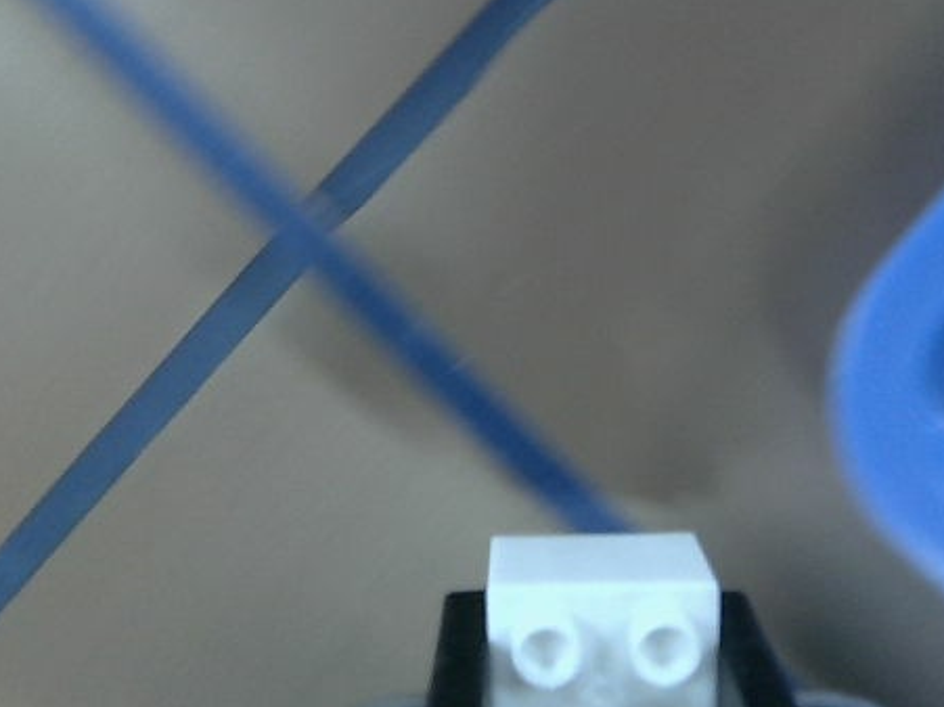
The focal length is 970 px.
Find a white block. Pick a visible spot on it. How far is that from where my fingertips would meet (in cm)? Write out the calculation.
Where the fingertips would meet: at (604, 642), depth ~ 16.0 cm
White block: at (599, 620), depth ~ 14.1 cm
Forward = object depth - fingertip depth = 14.1 - 16.0 = -1.9 cm
Right of the fingertips ~ -0.2 cm
Down from the fingertips ~ -1.0 cm
Straight-line distance = sqrt(forward**2 + right**2 + down**2) = sqrt((-1.9)**2 + (-0.2)**2 + (-1.0)**2) = 2.2 cm
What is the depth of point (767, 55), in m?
0.209
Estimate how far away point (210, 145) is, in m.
0.220
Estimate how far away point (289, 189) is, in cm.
22.0
